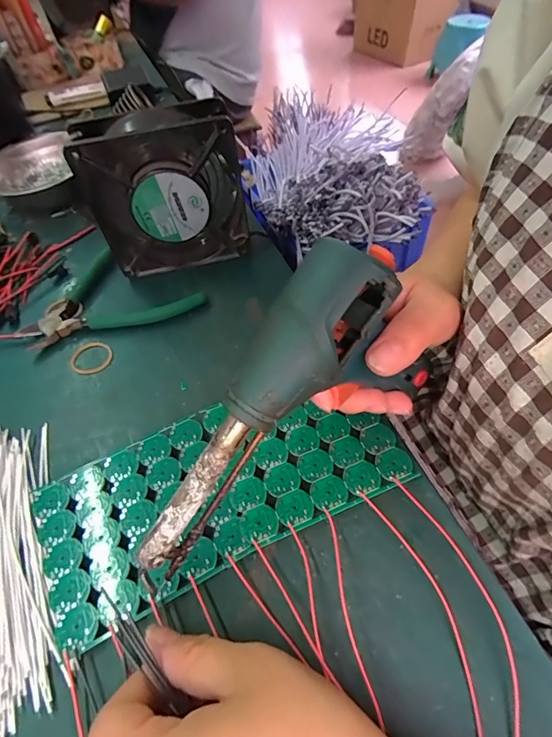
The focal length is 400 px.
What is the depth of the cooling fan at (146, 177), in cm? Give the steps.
Opposite edges: (74, 200), (240, 168)
True size ≈ 14.1 cm
Size in the image = sqrt((240 - 74)^2 + (200 - 168)^2) = 169 px
Depth = focal length * true size / size in the image = 400 * 14.1 / 169 = 33.4 cm
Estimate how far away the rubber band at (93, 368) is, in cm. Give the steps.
Opposite edges: (70, 359), (113, 359)
True size ≈ 3.4 cm
Size in the image = 113 - 70 = 43 px
Depth = focal length * true size / size in the image = 400 * 3.4 / 43 = 31.6 cm
